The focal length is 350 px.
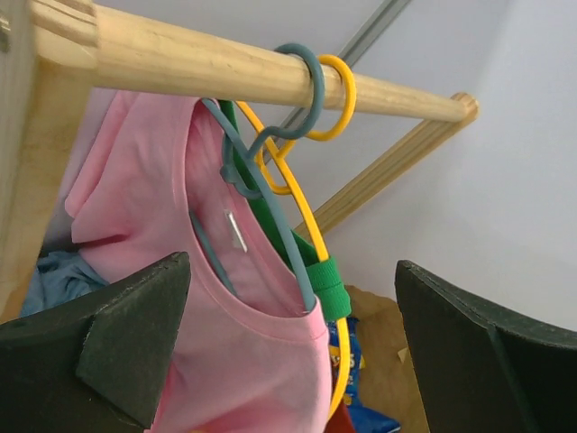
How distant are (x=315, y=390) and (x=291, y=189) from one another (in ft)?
0.44

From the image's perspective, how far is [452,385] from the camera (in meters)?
0.10

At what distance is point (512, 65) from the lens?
21.55 inches

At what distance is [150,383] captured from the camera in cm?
11.1

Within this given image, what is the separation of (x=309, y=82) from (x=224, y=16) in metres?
0.26

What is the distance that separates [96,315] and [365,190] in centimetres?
53.7

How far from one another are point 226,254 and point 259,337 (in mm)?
70

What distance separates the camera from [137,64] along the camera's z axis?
0.408ft

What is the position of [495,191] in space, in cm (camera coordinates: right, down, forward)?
(36.0, -5.0, 62.5)

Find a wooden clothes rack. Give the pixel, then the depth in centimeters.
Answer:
[198, 63], 14.2 centimeters

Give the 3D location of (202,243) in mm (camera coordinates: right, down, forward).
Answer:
(-77, 20, 295)

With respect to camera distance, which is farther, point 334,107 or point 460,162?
point 460,162

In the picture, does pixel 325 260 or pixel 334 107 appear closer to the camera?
pixel 334 107

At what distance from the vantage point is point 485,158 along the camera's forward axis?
61.5 cm

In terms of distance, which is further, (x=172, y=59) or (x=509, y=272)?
(x=509, y=272)

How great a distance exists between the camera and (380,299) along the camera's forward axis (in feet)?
2.21

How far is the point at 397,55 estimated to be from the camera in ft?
2.06

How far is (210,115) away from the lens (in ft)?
0.86
